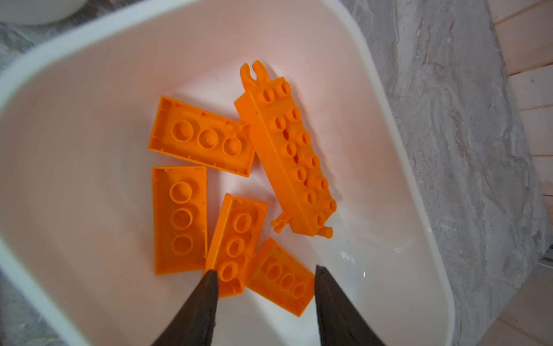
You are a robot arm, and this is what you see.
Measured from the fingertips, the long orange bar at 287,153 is 2.7 inches away.
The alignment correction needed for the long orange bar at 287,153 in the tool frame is 0.7 inches right and 1.6 inches up.
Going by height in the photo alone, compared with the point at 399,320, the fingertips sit higher.
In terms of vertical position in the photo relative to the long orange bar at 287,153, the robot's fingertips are further down.
